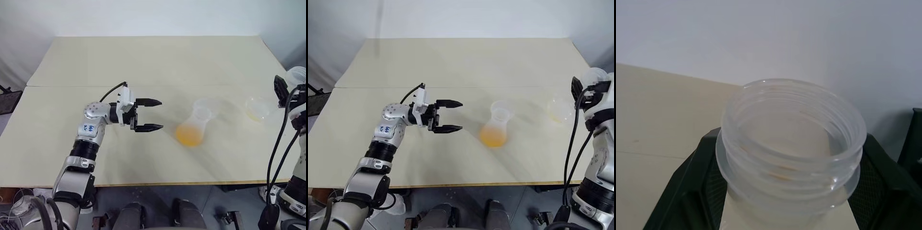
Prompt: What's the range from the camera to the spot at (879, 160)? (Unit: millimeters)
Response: 67

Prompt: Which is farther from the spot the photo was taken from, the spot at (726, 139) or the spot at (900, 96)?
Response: spot at (900, 96)

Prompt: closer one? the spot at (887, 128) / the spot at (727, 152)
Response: spot at (727, 152)

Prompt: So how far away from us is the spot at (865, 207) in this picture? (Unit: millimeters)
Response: 68

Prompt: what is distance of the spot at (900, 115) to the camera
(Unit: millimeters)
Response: 841

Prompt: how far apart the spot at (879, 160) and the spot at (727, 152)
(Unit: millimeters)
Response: 54

